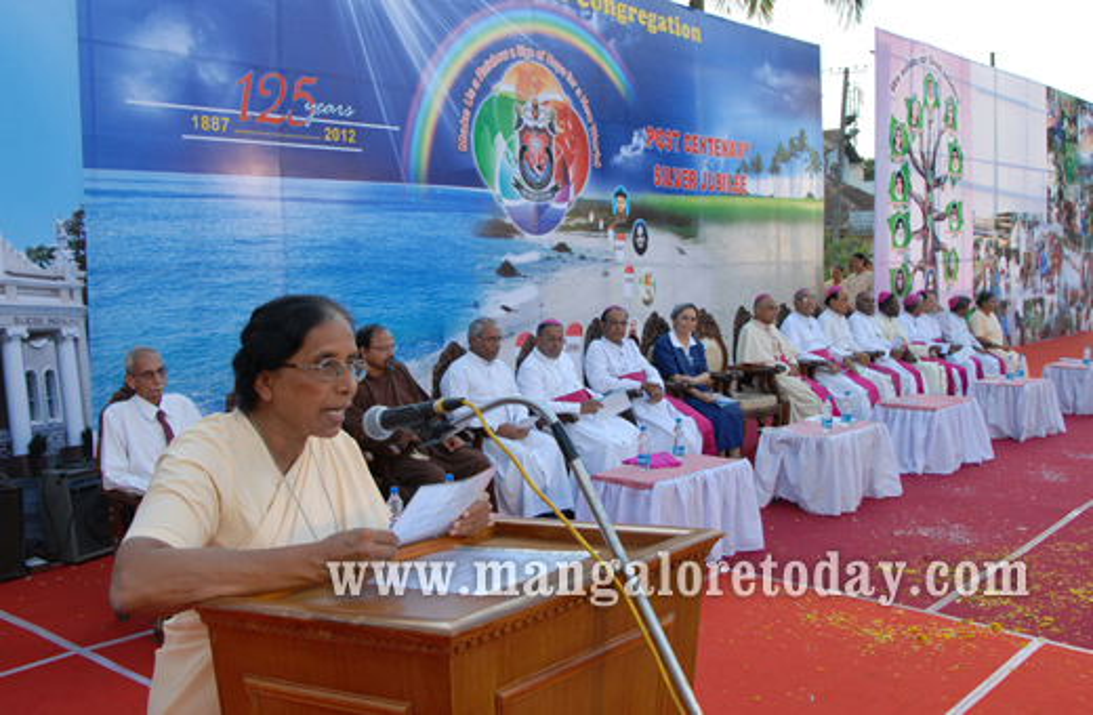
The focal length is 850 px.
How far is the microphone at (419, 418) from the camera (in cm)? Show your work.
Opposite edges: (365, 412), (464, 406)
Physical size parallel to the image plane: about 18.9 cm
Apparent size = sqrt((464 - 365)^2 + (412 - 406)^2) = 99 px
Distance = focal length * physical size / apparent size = 850 * 18.9 / 99 = 162.3 cm
